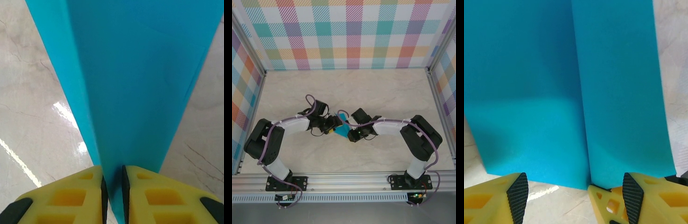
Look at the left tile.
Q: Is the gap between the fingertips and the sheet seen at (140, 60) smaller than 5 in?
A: Yep.
